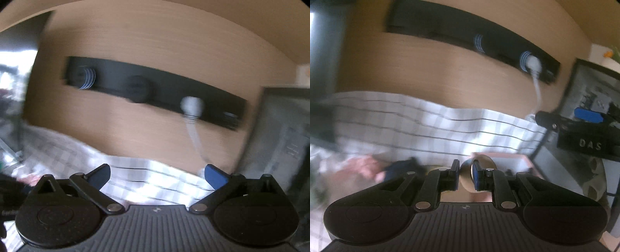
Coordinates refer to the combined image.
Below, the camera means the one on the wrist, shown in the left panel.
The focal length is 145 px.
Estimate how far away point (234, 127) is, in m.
0.323
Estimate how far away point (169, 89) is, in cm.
30.6
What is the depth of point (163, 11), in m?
0.265
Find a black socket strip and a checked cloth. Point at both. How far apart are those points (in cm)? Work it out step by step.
Black socket strip: pixel (155, 91), depth ≈ 31.0 cm
Checked cloth: pixel (147, 170), depth ≈ 38.3 cm
Gap in the image plane ≈ 19.6 cm
Depth gap = 38.3 - 31.0 = 7.3 cm
Distance = √(gap in the image plane² + depth gap²) = √(19.6² + 7.3²) = 20.9 cm
